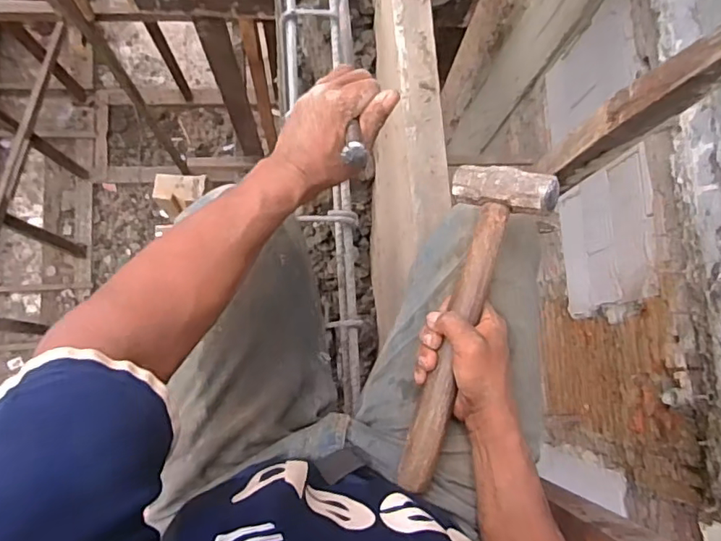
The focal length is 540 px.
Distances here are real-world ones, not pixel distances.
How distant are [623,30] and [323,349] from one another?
1687 millimetres

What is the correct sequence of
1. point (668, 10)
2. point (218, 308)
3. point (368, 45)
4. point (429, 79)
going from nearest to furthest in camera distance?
point (218, 308), point (429, 79), point (368, 45), point (668, 10)

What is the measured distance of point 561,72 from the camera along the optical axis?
85.93 inches

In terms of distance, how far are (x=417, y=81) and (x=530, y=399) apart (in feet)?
1.37

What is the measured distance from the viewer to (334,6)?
2.389 feet

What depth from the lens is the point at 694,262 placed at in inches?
53.38

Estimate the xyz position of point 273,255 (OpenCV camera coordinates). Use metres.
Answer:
(-0.093, -0.016, 0.606)

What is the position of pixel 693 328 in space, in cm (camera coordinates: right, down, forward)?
(89.3, 15.6, 138.7)

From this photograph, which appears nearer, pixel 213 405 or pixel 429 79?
pixel 213 405

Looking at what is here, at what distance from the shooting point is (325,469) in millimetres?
452

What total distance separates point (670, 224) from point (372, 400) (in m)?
1.30

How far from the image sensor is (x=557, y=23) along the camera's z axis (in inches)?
86.97

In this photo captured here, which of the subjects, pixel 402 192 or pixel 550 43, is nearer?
pixel 402 192

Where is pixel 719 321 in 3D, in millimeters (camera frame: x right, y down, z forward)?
(882, 125, 1271)

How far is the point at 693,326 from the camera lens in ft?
4.55

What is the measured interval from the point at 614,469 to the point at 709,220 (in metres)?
0.98

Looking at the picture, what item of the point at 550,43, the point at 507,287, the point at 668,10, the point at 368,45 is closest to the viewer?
the point at 507,287

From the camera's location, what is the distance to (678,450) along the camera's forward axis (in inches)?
59.00

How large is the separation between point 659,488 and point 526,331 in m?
1.41

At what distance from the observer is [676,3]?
1.42 m

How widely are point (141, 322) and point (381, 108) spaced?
0.891 ft

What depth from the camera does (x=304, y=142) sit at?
487mm

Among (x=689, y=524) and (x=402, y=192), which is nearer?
(x=402, y=192)
